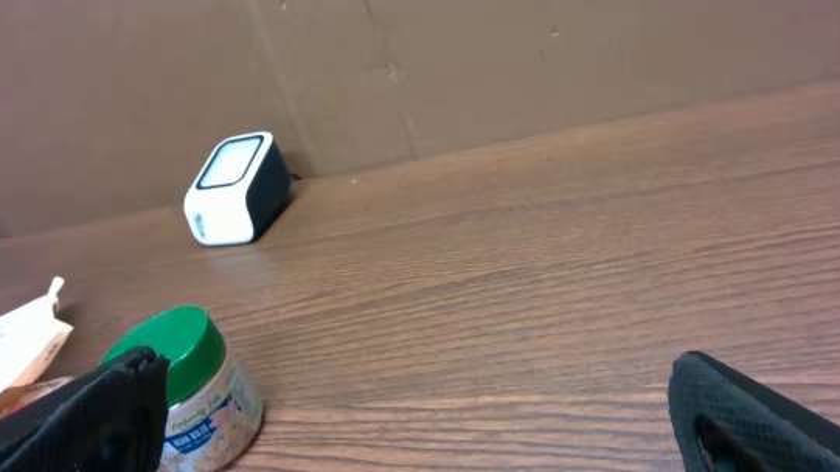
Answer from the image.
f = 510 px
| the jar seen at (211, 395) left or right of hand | left |
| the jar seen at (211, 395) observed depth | 11.4 inches |
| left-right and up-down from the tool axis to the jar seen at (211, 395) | left by 5.0 inches; down by 6.1 inches |
